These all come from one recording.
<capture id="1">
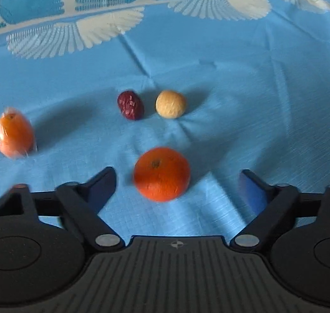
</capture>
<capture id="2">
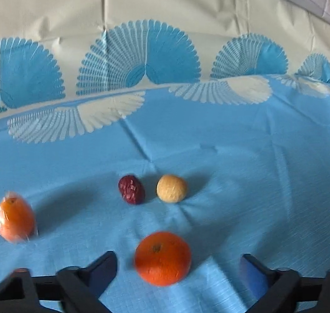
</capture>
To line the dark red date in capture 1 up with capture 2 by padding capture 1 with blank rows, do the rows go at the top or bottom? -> top
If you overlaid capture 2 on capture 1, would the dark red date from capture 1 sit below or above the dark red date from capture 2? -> above
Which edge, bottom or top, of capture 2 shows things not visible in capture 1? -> top
